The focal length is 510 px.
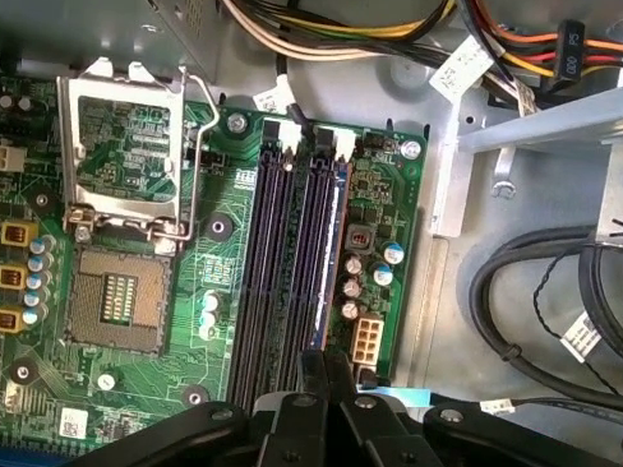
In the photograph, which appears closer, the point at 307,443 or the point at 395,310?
the point at 307,443

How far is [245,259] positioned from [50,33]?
0.347ft

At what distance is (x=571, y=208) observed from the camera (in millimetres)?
227

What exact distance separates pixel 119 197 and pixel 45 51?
2.44 inches

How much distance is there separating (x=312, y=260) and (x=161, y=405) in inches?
3.58

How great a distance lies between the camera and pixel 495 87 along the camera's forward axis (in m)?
0.203

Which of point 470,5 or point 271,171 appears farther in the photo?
point 271,171

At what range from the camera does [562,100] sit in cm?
19.0

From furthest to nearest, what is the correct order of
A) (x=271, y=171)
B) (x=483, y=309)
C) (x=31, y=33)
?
(x=483, y=309)
(x=271, y=171)
(x=31, y=33)

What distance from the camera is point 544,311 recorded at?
0.765ft

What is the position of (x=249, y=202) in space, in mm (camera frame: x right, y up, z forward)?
(-26, 13, 209)

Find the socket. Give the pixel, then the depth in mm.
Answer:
(121, 294), 209 mm

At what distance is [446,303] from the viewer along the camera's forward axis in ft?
0.757

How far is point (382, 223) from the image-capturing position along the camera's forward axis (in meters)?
0.212

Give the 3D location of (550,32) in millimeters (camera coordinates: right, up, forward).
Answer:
(92, 77, 196)

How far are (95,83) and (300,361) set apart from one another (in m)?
0.123

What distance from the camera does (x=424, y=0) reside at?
8.43 inches

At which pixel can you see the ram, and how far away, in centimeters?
(328, 249), 18.7 centimeters

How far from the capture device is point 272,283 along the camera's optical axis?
20.6 centimetres
